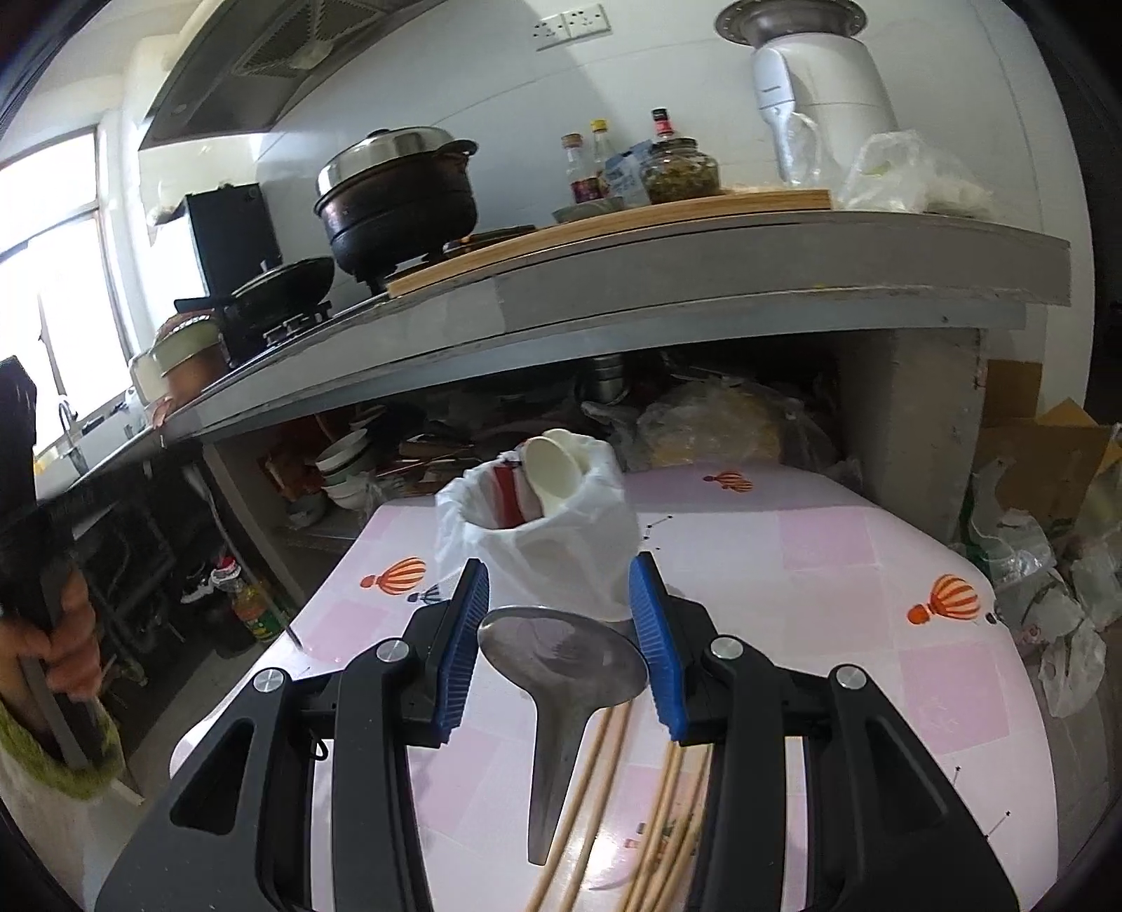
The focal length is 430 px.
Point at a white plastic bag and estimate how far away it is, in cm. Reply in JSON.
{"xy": [570, 558], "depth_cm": 24.6}
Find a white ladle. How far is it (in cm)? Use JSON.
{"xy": [555, 476], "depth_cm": 30.0}
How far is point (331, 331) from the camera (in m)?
0.463
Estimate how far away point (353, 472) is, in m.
0.877
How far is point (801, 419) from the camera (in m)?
0.563
